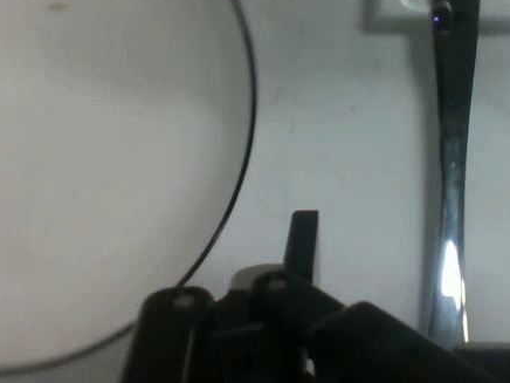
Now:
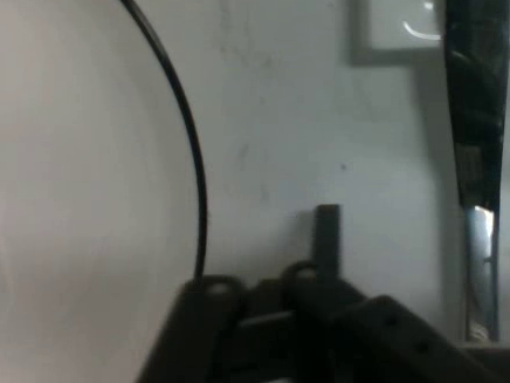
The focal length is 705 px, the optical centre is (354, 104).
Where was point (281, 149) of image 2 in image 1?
[306, 93]
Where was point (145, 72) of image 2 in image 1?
[211, 26]
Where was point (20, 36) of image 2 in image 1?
out of view
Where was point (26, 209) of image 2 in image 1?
[111, 125]
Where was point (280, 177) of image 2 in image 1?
[304, 115]
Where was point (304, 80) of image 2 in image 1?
[328, 42]
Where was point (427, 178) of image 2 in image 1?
[415, 123]
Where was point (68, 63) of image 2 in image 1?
[155, 17]
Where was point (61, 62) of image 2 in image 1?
[150, 15]
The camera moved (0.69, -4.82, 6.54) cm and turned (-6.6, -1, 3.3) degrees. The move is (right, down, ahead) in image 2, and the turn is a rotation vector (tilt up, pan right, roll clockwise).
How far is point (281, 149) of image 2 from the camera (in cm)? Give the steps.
Match in image 1: (306, 93)
Lens distortion: small
Without the rotation = (306, 93) rotated by (6.6, 1, -3.3) degrees = (315, 14)
Shift in y = 14 - 149 = -135 px
Pixels from centre = 14 - 104 = -90 px
Depth = (focal length · move down - pixels from centre · move ahead) / shift = (705 · (-4.82) - (-90) · 6.54) / (-135) = (-3398.1 - (-588.6)) / (-135) = -2809.5 / (-135) = 20.8 cm
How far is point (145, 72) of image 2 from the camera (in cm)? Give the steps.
Match in image 1: (211, 26)
Lens distortion: small
Without the rotation = (211, 26) rotated by (6.6, 1, -3.3) degrees = (215, -49)
Shift in y = -49 - 72 = -121 px
Pixels from centre = -49 - 104 = -153 px
Depth = (focal length · move down - pixels from centre · move ahead) / shift = (705 · (-4.82) - (-153) · 6.54) / (-121) = (-3398.1 - (-1000.62)) / (-121) = -2397.48 / (-121) = 19.8 cm
